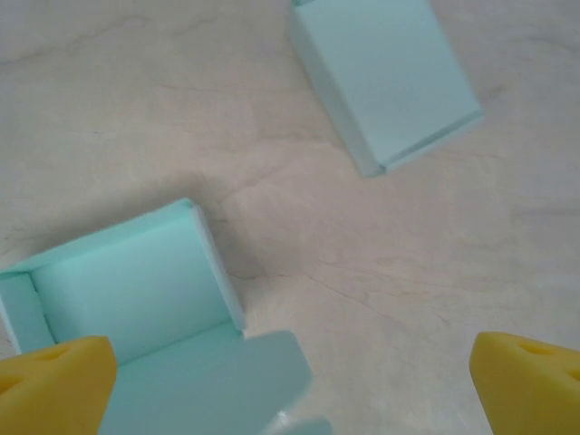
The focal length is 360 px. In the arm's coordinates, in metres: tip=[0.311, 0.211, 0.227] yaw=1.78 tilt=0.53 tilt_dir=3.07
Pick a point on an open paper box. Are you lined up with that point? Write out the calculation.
Open paper box: pixel (136, 299)
Going straight down, the gripper lands at: (249, 272)
Gap right in the image ≈ -0.093 m
Gap up in the image ≈ -0.020 m
Image right, in the arm's axes = (cos(yaw), sin(yaw)) = (cos(1.78), sin(1.78)) = (-0.208, 0.978)
Image up, in the arm's axes = (-sin(yaw), cos(yaw)) = (-0.978, -0.208)
Move = gap right × image right + gap up × image up = -0.093 × (-0.208, 0.978) + (-0.020) × (-0.978, -0.208) = (0.039, -0.087) m
Goal = tip + move = (0.311, 0.211) + (0.039, -0.087) = (0.350, 0.124) m
Distance to move = √(0.039² + (-0.087)²) = 0.095 m
Lined up (within 0.02 m)? 0.095 ≥ 0.02, so no
